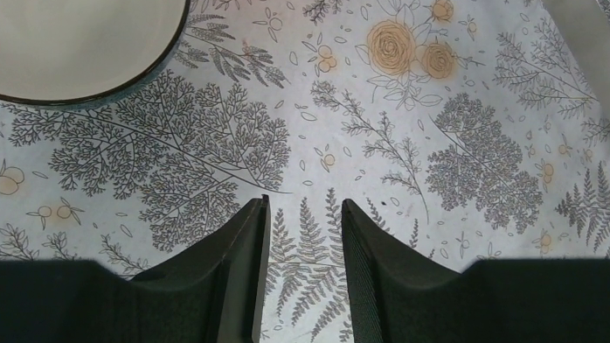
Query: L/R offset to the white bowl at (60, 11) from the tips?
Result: 0.132 m to the left
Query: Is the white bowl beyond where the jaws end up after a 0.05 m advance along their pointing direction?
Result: yes
